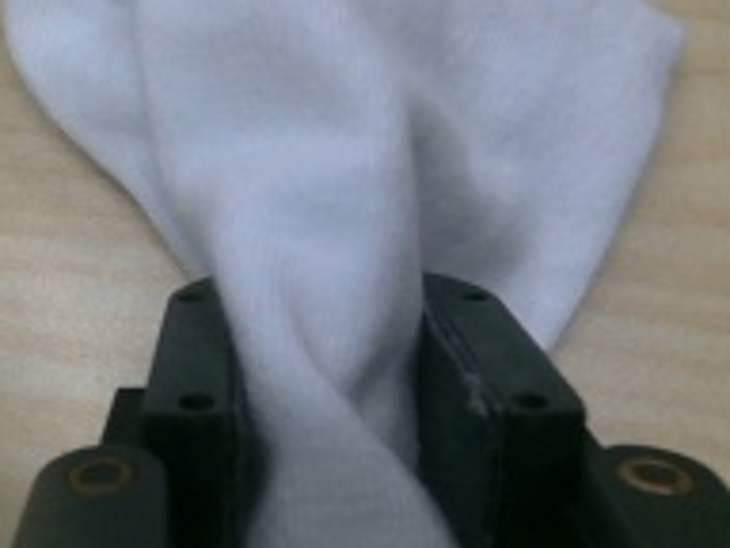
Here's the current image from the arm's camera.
<question>What's the distance from my viewpoint to the white sock at (344, 108)?</question>
<answer>0.09 meters</answer>
<question>What distance is point (393, 157) from the camera at?</question>
<answer>0.09 meters</answer>
<question>Please compare point (705, 245) and point (446, 332) and say which is nearer to the camera.</question>
<answer>point (446, 332)</answer>
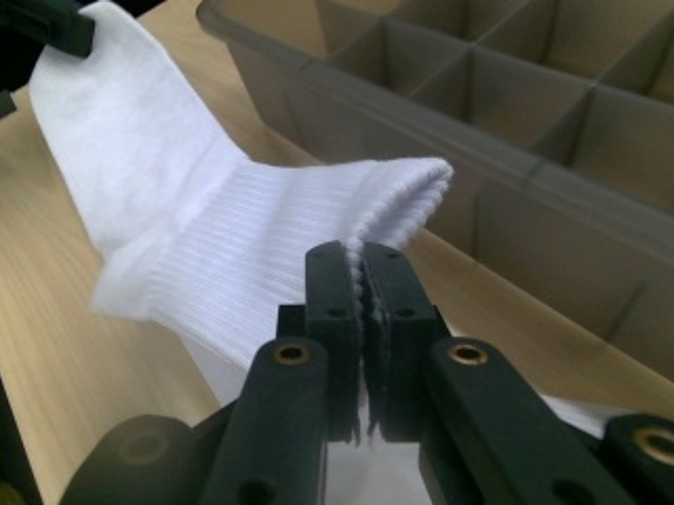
<question>What's the distance from my viewpoint to point (527, 358)?</question>
<answer>0.18 meters</answer>
<question>What distance is point (163, 381) from the camera at?</question>
<answer>0.20 meters</answer>
<question>Please compare point (49, 257) and point (609, 285) and say which is nearer to the camera.</question>
<answer>point (609, 285)</answer>
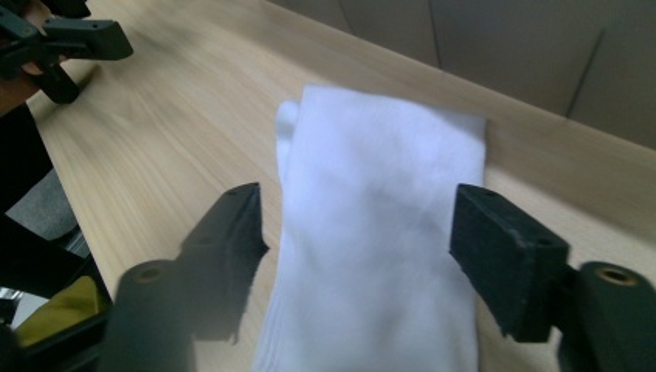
<question>What's the distance from my viewpoint to the sock at (372, 248)?</question>
<answer>0.14 meters</answer>
<question>What distance is point (187, 58) from the camera at?</question>
<answer>0.25 meters</answer>
<question>Please compare point (235, 64) and point (449, 78) and say which is nearer to the camera.</question>
<answer>point (449, 78)</answer>
